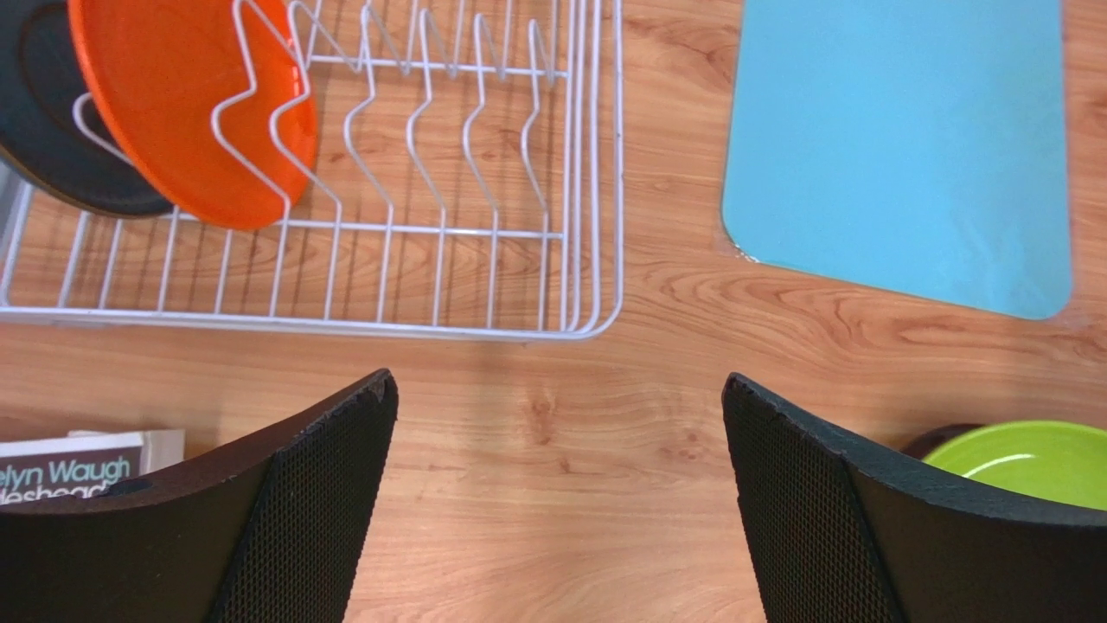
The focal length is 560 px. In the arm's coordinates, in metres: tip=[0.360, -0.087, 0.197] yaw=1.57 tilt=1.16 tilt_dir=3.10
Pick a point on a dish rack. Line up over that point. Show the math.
Dish rack: at (447, 239)
Going straight down, the gripper lands at: (532, 438)
Gap right in the image ~ -0.056 m
Gap up in the image ~ 0.121 m
Image right, in the arm's axes = (cos(yaw), sin(yaw)) = (cos(1.57), sin(1.57)) = (0.001, 1.000)
Image up, in the arm's axes = (-sin(yaw), cos(yaw)) = (-1.000, 0.001)
Move = gap right * image right + gap up * image up = -0.056 * (0.001, 1.000) + 0.121 * (-1.000, 0.001) = (-0.121, -0.056) m
New position = tip + move = (0.360, -0.087) + (-0.121, -0.056) = (0.239, -0.143) m
Length of the move = sqrt((-0.121)**2 + (-0.056)**2) = 0.133 m
Lined up before moving (within 0.02 m)? 0.133 >= 0.02, so no
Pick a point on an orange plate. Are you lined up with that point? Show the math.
Orange plate: at (159, 53)
Going straight down, the gripper lands at: (532, 438)
Gap right in the image ~ -0.178 m
Gap up in the image ~ 0.161 m
Image right, in the arm's axes = (cos(yaw), sin(yaw)) = (cos(1.57), sin(1.57)) = (0.001, 1.000)
Image up, in the arm's axes = (-sin(yaw), cos(yaw)) = (-1.000, 0.001)
Move = gap right * image right + gap up * image up = -0.178 * (0.001, 1.000) + 0.161 * (-1.000, 0.001) = (-0.161, -0.178) m
New position = tip + move = (0.360, -0.087) + (-0.161, -0.178) = (0.199, -0.265) m
Length of the move = sqrt((-0.161)**2 + (-0.178)**2) = 0.240 m
Lined up (within 0.02 m)? 0.240 >= 0.02, so no
